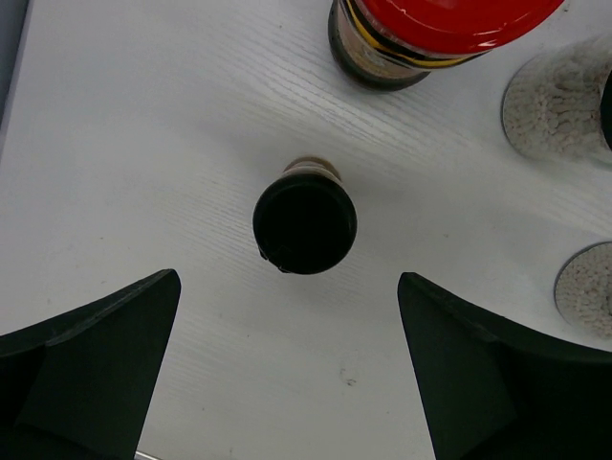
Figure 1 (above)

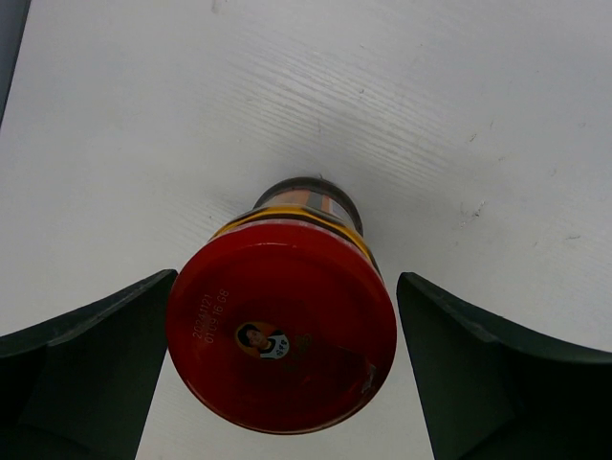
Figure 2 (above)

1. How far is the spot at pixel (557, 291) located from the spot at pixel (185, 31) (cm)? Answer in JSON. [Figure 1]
{"estimate_cm": 29.2}
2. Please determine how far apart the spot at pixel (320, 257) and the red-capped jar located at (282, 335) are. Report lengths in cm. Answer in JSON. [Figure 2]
{"estimate_cm": 2.5}
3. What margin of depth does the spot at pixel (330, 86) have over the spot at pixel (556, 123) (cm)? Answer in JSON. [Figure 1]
{"estimate_cm": 5.3}
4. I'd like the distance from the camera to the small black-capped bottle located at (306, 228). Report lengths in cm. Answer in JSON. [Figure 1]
{"estimate_cm": 14.1}
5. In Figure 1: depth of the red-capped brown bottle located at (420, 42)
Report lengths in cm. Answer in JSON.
{"estimate_cm": 9.8}
